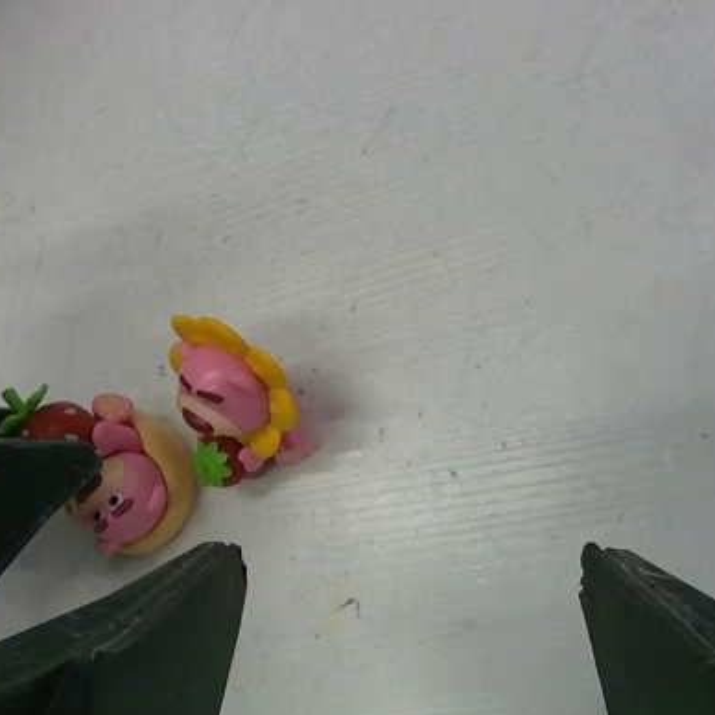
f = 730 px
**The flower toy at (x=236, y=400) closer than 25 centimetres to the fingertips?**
yep

